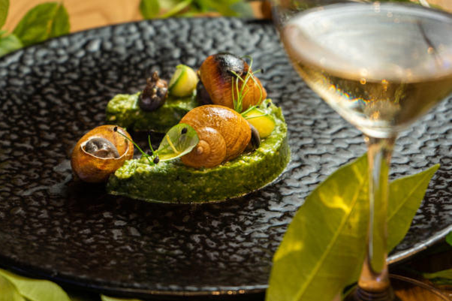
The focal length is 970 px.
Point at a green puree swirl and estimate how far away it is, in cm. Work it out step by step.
Position in the image: (206, 178)
Opposite edges: (109, 193), (290, 155)
Size in the image = sqrt((290 - 109)^2 + (193 - 155)^2) = 185 px
True size: about 9.4 cm
Distance = focal length * true size / size in the image = 970 * 9.4 / 185 = 49.3 cm
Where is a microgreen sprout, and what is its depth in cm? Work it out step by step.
Position in the image: (138, 146)
Opposite edges: (114, 127), (158, 162)
Size in the image = sqrt((158 - 114)^2 + (162 - 127)^2) = 56 px
True size: about 3.0 cm
Distance = focal length * true size / size in the image = 970 * 3.0 / 56 = 52.0 cm
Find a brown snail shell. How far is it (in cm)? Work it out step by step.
Position in the image: (216, 135)
Opposite edges: (185, 164), (239, 114)
Size in the image = sqrt((239 - 185)^2 + (164 - 114)^2) = 74 px
True size: about 3.7 cm
Distance = focal length * true size / size in the image = 970 * 3.7 / 74 = 48.5 cm
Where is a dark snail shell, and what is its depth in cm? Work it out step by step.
Position in the image: (228, 80)
Opposite edges: (203, 63), (261, 101)
Size in the image = sqrt((261 - 203)^2 + (101 - 63)^2) = 69 px
True size: about 3.9 cm
Distance = focal length * true size / size in the image = 970 * 3.9 / 69 = 54.8 cm
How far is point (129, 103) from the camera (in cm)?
57.4
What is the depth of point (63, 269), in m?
0.42
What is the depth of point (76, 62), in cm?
63.3
